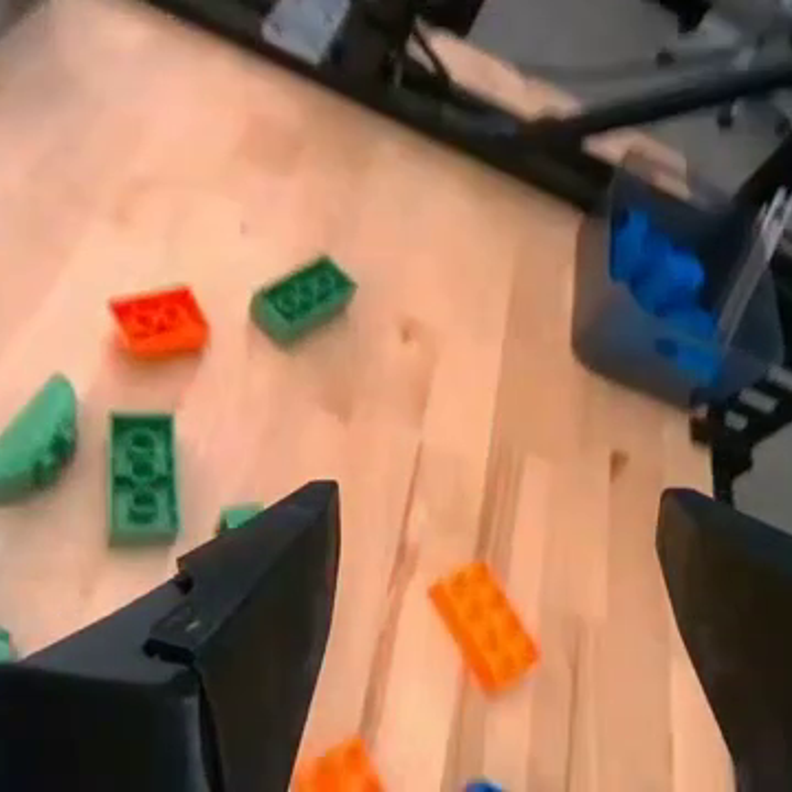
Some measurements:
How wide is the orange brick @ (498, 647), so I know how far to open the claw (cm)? about 3.5 cm
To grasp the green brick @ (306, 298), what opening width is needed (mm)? about 39 mm
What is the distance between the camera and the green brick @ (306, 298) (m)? about 0.455 m
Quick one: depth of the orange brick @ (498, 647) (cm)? about 38.2 cm
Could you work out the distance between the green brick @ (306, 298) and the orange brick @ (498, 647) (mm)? about 241 mm
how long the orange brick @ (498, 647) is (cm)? about 6.3 cm
